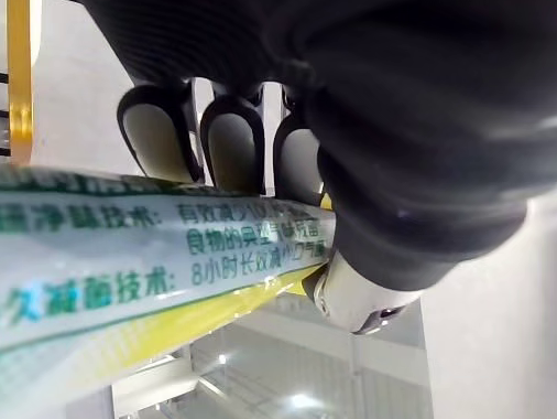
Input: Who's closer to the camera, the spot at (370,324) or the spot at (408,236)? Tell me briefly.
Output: It looks like the spot at (408,236) is nearer.
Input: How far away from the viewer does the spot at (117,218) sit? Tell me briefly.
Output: Roughly 6 cm from the viewpoint.
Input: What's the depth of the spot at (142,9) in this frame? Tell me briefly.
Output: About 7 cm.
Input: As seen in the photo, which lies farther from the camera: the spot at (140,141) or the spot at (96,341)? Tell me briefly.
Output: The spot at (140,141), I'd say.
